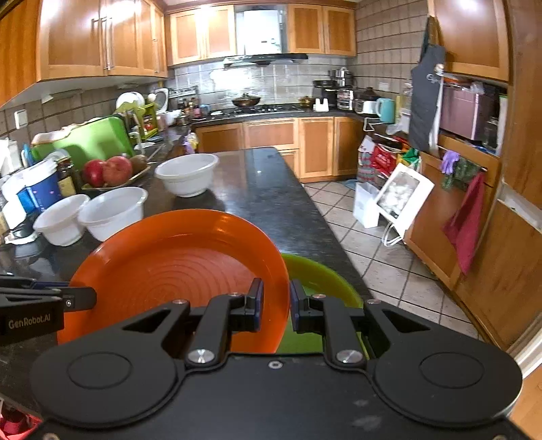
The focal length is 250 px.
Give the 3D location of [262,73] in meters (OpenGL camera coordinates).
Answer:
(-0.196, 1.871, -2.766)

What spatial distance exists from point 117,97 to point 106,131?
64.52 inches

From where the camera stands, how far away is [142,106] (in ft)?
5.65

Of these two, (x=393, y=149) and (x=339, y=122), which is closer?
(x=393, y=149)

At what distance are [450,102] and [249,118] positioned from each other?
1.95 meters

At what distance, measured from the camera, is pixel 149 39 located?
1532mm

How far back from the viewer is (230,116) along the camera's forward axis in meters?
2.52

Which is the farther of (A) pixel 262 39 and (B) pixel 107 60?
(A) pixel 262 39

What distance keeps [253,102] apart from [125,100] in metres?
1.45

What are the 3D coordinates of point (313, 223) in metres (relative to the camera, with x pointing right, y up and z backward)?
(0.053, -0.001, -0.380)

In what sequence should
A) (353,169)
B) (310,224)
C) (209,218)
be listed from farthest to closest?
(353,169) → (310,224) → (209,218)

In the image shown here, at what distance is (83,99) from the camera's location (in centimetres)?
118.9

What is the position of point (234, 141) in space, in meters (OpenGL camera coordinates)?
(-0.470, 0.874, -2.589)

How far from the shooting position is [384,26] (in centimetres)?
179.3

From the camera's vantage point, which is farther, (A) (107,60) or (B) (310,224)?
(A) (107,60)

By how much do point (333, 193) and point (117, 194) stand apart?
257.8cm

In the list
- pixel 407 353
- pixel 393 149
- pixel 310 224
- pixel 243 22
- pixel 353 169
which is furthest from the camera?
pixel 353 169

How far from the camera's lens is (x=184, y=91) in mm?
2614

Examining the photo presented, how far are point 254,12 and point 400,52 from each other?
1.64 metres

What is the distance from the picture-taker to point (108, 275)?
172mm

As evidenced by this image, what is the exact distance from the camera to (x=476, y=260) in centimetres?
111.2

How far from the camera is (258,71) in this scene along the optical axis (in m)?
2.74

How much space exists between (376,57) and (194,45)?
196.8 centimetres
